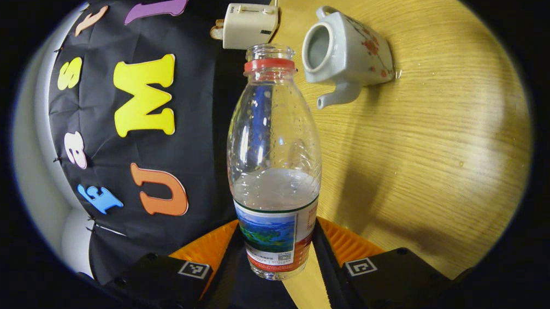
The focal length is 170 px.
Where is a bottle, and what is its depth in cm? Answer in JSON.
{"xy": [273, 157], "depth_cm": 9.1}
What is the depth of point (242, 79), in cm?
55.2
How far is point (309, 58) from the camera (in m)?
0.14
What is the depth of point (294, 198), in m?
0.09
